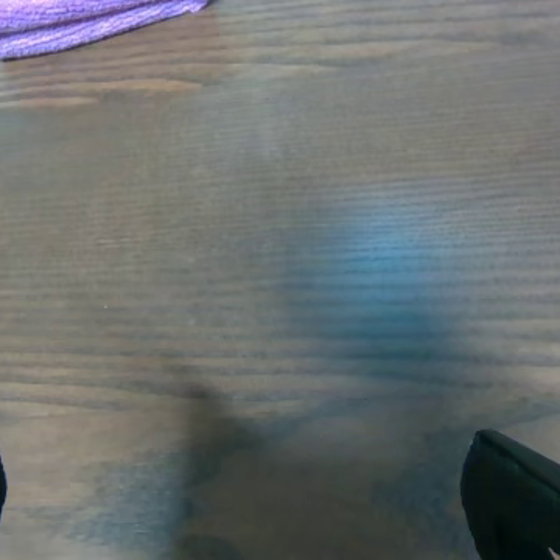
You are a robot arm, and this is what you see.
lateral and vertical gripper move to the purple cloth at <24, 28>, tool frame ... Left by 12.0 cm, up by 7.6 cm.
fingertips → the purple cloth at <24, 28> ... 30.2 cm.
